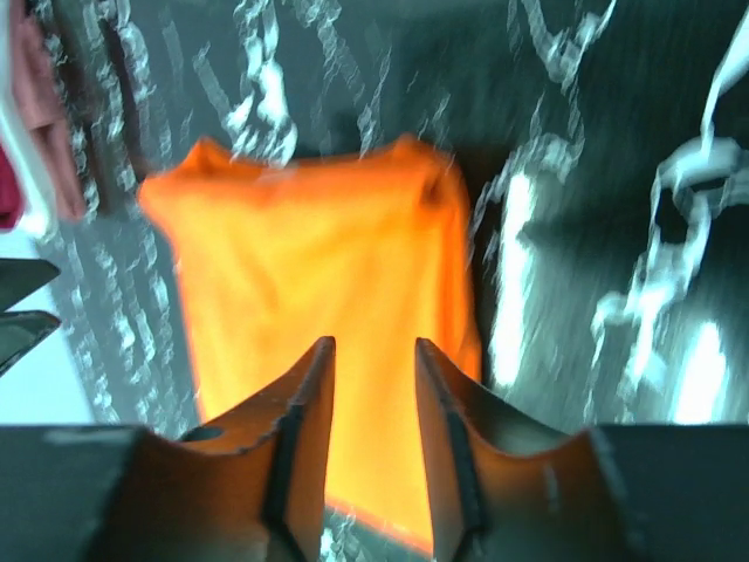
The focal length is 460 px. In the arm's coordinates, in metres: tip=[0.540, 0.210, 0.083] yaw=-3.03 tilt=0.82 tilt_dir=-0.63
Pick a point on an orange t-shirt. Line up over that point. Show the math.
Orange t-shirt: at (344, 248)
Spot straight below the gripper: (453, 299)
Gap right in the image ≈ -0.044 m
Gap up in the image ≈ 0.018 m
Image right, in the arm's axes = (cos(yaw), sin(yaw)) = (cos(-3.03), sin(-3.03)) = (-0.994, -0.111)
Image up, in the arm's axes = (-sin(yaw), cos(yaw)) = (0.111, -0.994)
Move = gap right · image right + gap up · image up = -0.044 · (-0.994, -0.111) + 0.018 · (0.111, -0.994) = (0.046, -0.013) m
New position = tip + move = (0.540, 0.210) + (0.046, -0.013) = (0.586, 0.197) m
Distance to move = √(0.046² + (-0.013)²) = 0.048 m
Lined up before the move (within 0.02 m)? 0.048 ≥ 0.02, so no
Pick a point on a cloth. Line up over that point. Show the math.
Cloth: at (40, 108)
Spot straight below the gripper: (453, 299)
Gap right in the image ≈ -0.410 m
Gap up in the image ≈ 0.082 m
Image right, in the arm's axes = (cos(yaw), sin(yaw)) = (cos(-3.03), sin(-3.03)) = (-0.994, -0.111)
Image up, in the arm's axes = (-sin(yaw), cos(yaw)) = (0.111, -0.994)
Move = gap right · image right + gap up · image up = -0.410 · (-0.994, -0.111) + 0.082 · (0.111, -0.994) = (0.417, -0.036) m
New position = tip + move = (0.540, 0.210) + (0.417, -0.036) = (0.957, 0.174) m
Distance to move = √(0.417² + (-0.036)²) = 0.419 m
Lined up before the move (within 0.02 m)? 0.419 ≥ 0.02, so no
